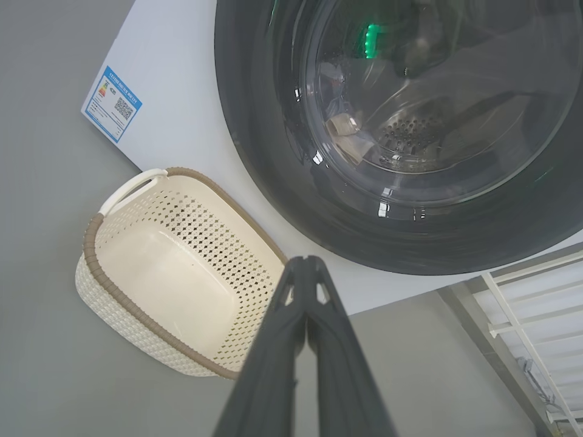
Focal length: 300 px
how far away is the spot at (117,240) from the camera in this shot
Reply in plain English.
The depth of the spot at (117,240) is 0.477 meters.
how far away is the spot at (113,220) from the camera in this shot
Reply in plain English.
The depth of the spot at (113,220) is 0.407 meters.
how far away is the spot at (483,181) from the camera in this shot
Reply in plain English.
The depth of the spot at (483,181) is 0.350 meters.
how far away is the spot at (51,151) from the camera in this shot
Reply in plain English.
The depth of the spot at (51,151) is 0.458 meters.
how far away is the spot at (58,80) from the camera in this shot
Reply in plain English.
The depth of the spot at (58,80) is 0.510 meters.
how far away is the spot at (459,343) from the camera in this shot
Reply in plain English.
The depth of the spot at (459,343) is 1.288 meters.
